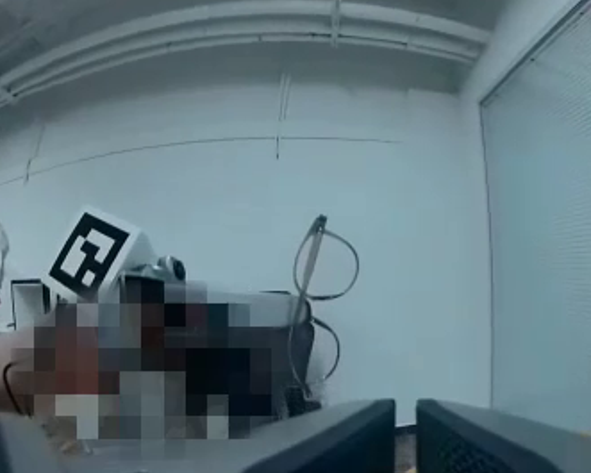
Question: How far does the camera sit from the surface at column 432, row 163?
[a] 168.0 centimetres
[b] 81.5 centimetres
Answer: a

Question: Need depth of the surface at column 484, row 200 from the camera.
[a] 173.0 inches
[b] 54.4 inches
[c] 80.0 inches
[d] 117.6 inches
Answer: b

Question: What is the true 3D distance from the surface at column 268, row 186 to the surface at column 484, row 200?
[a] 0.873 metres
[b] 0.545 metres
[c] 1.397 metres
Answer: c

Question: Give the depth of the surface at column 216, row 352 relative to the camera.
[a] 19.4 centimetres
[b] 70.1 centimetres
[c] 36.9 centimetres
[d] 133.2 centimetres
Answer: a

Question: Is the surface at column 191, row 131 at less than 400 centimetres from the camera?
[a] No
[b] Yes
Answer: b

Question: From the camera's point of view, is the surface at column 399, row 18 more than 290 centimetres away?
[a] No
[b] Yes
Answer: a

